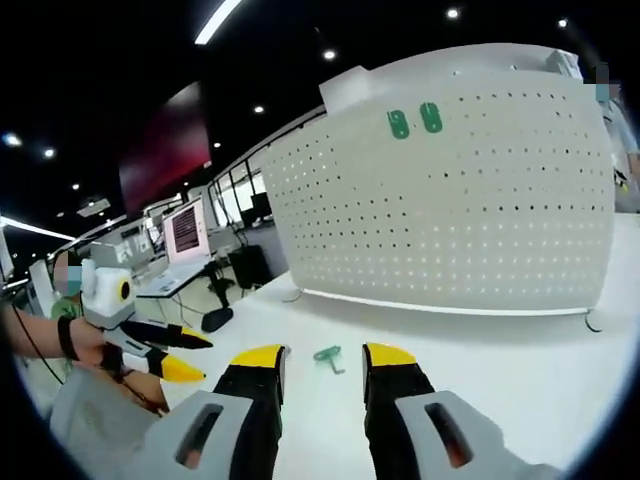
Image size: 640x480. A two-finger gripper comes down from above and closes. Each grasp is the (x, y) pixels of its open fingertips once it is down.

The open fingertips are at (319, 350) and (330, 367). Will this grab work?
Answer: Yes

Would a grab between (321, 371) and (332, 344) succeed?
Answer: Yes

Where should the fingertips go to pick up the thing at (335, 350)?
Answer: [[308, 362], [348, 349]]

